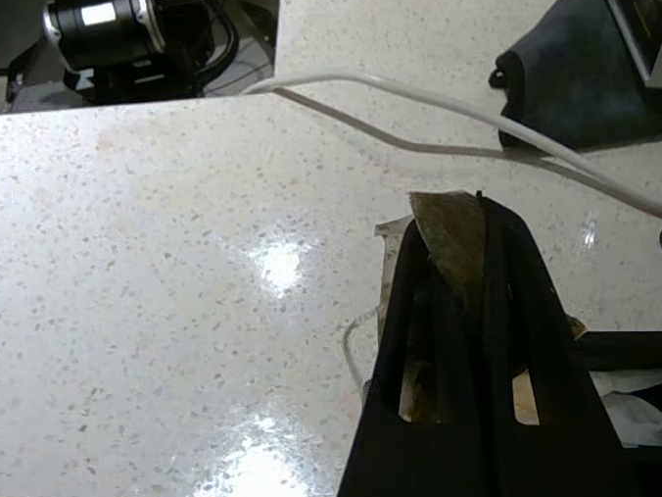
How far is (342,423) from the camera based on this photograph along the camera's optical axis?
0.284 metres

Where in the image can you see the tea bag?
[449, 249]

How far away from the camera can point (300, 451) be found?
0.280 metres

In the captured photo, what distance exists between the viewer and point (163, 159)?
1.298 feet

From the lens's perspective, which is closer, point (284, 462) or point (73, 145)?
point (284, 462)

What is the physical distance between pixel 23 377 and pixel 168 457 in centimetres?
9.0

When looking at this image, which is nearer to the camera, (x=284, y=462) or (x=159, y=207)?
(x=284, y=462)

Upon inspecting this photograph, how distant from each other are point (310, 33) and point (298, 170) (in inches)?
5.19

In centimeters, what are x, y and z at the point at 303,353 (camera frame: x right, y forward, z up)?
(-1.3, 30.7, -5.1)

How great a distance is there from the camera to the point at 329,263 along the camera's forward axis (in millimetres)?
334

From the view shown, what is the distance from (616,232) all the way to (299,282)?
17.2 centimetres

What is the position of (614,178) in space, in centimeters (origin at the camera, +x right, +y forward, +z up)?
(15.7, 33.1, 3.8)

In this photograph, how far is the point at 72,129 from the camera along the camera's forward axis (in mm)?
424

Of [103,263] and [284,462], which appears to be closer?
[284,462]

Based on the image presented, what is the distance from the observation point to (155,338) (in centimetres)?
32.4

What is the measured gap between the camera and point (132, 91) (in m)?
1.332

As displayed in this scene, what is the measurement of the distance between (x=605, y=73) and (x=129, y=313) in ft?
0.980

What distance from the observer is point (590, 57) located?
358 millimetres
